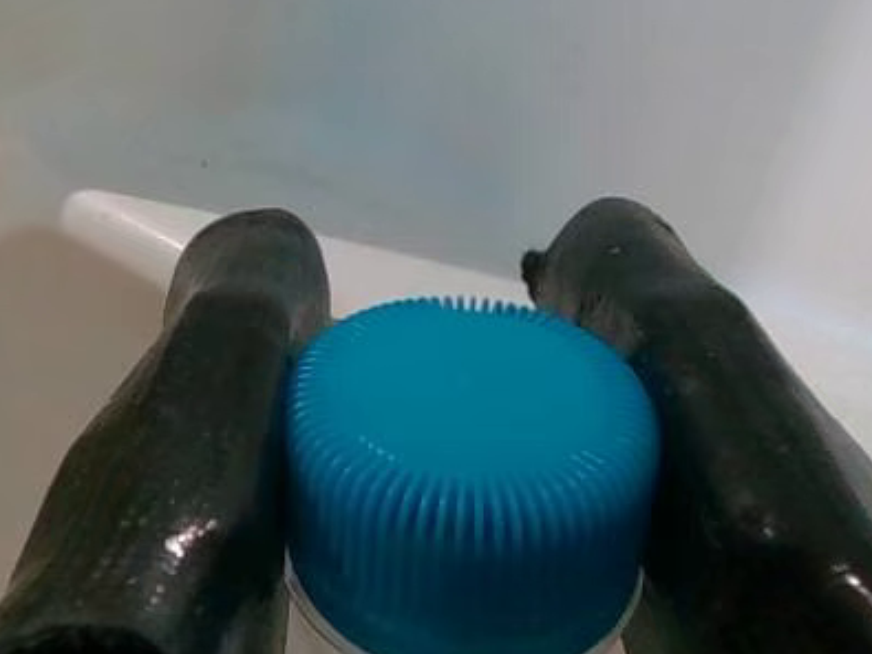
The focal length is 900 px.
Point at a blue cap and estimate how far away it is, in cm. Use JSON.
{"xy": [473, 440], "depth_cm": 6.4}
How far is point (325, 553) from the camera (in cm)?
6.3
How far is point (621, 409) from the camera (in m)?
0.07
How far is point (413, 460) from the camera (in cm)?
6.2
